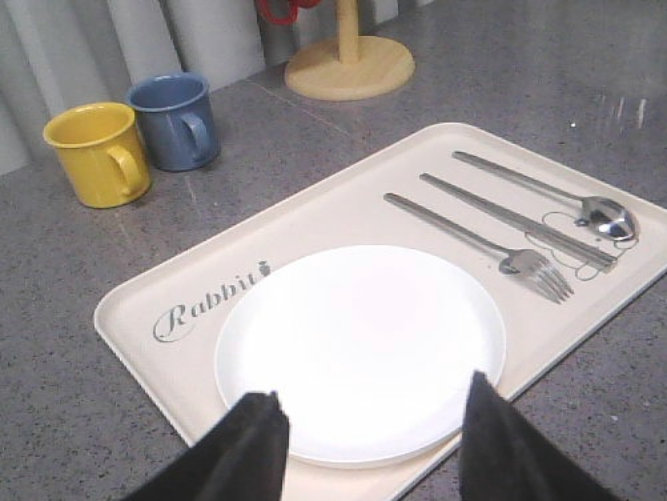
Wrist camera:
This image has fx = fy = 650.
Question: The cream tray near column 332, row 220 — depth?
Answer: 541 mm

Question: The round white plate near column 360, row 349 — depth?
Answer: 426 mm

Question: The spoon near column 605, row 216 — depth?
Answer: 508 mm

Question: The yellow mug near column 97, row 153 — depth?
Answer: 541 mm

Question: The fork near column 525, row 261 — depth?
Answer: 483 mm

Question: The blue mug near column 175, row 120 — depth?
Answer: 579 mm

